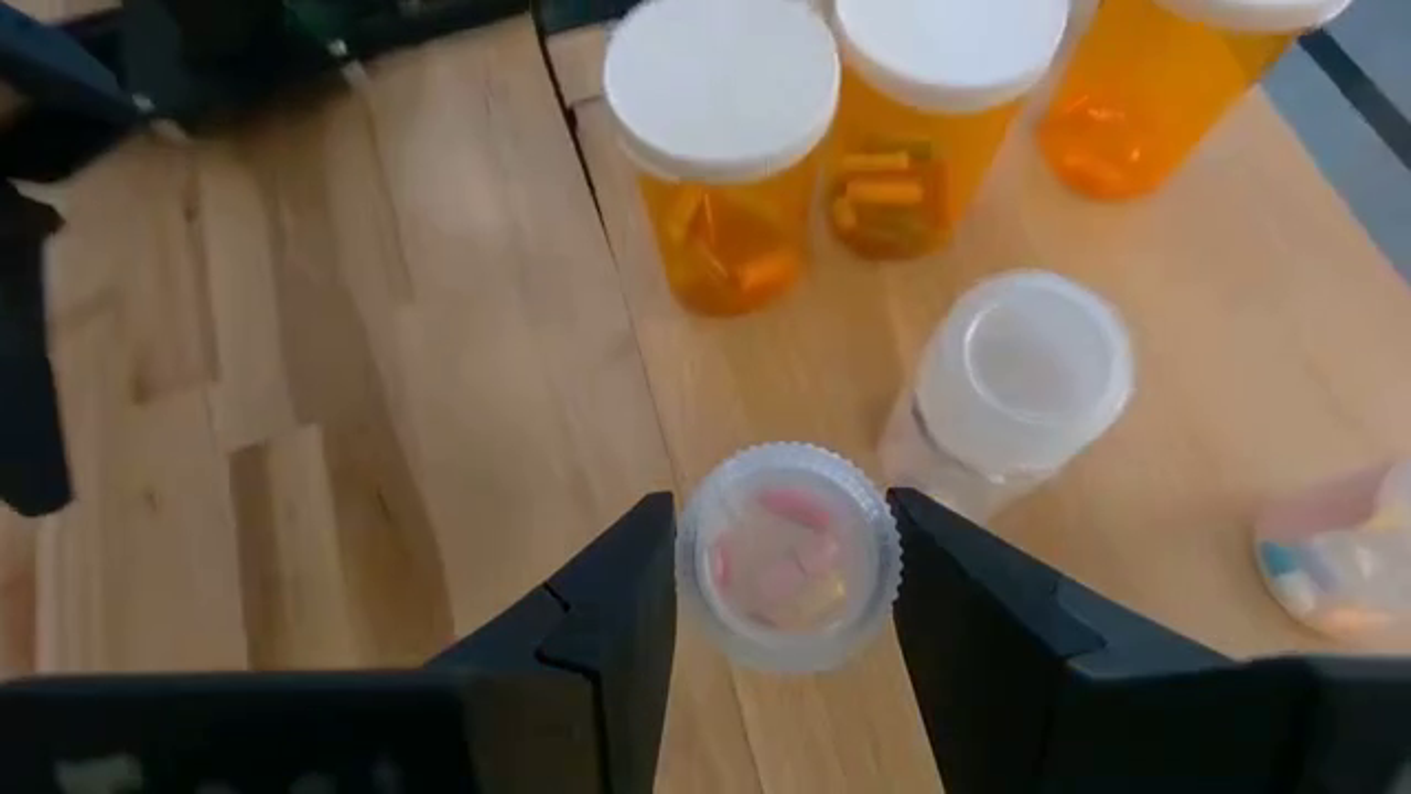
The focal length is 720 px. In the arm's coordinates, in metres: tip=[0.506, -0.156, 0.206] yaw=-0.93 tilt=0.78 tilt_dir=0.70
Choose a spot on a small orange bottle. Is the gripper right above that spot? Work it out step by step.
Small orange bottle: pixel (1173, 56)
Where the gripper would land: (787, 518)
Error right in the picture ≈ 0.086 m
Error up in the picture ≈ 0.102 m
Picture right, in the arm's axes = (cos(yaw), sin(yaw)) = (cos(-0.93), sin(-0.93)) = (0.598, -0.802)
Picture up, in the arm's axes = (-sin(yaw), cos(yaw)) = (0.802, 0.598)
Move = error right · picture right + error up · picture up = 0.086 · (0.598, -0.802) + 0.102 · (0.802, 0.598) = (0.133, -0.008) m
New position = tip + move = (0.506, -0.156) + (0.133, -0.008) = (0.639, -0.164) m
Distance to move = √(0.133² + (-0.008)²) = 0.133 m
Lined up (within 0.02 m)? 0.133 ≥ 0.02, so no
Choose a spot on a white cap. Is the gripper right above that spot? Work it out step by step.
White cap: pixel (722, 65)
Where the gripper would land: (787, 518)
Error right in the picture ≈ -0.010 m
Error up in the picture ≈ 0.085 m
Picture right, in the arm's axes = (cos(yaw), sin(yaw)) = (cos(-0.93), sin(-0.93)) = (0.598, -0.802)
Picture up, in the arm's axes = (-sin(yaw), cos(yaw)) = (0.802, 0.598)
Move = error right · picture right + error up · picture up = -0.010 · (0.598, -0.802) + 0.085 · (0.802, 0.598) = (0.062, 0.059) m
New position = tip + move = (0.506, -0.156) + (0.062, 0.059) = (0.568, -0.097) m
Distance to move = √(0.062² + 0.059²) = 0.086 m
Lined up (within 0.02 m)? 0.086 ≥ 0.02, so no
